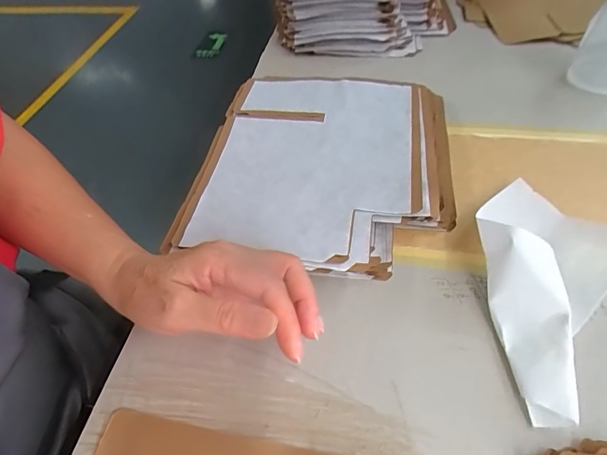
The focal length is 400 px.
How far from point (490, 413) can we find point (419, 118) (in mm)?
270

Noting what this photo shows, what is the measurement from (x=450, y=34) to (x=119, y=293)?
0.53m

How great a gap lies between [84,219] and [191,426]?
164 millimetres

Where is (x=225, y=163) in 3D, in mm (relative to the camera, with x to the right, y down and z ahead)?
(-73, -59, 369)

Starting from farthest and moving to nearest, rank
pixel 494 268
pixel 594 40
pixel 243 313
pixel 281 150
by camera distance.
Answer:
pixel 594 40 → pixel 281 150 → pixel 494 268 → pixel 243 313

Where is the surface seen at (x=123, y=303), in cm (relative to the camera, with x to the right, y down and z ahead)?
(-11.9, 5.0, 26.2)

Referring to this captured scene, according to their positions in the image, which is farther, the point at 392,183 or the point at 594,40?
the point at 594,40

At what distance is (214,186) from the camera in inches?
13.75

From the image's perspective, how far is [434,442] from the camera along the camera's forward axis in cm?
24.1

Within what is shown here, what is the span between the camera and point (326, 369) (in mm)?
272

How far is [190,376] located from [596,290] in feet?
0.96

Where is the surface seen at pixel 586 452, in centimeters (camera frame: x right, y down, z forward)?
(16.0, 12.7, 22.5)

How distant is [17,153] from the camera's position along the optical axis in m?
0.31

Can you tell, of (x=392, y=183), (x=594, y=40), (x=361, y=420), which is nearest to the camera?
(x=361, y=420)

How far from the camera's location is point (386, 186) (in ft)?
1.09

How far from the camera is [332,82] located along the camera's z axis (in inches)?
17.08

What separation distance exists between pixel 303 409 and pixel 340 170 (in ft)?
0.64

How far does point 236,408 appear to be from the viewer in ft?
0.85

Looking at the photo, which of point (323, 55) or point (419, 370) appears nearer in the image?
point (419, 370)

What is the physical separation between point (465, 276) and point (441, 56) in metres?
0.35

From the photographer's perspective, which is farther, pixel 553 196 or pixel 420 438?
pixel 553 196

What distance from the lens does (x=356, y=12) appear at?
0.49 meters

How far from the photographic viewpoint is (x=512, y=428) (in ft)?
0.80
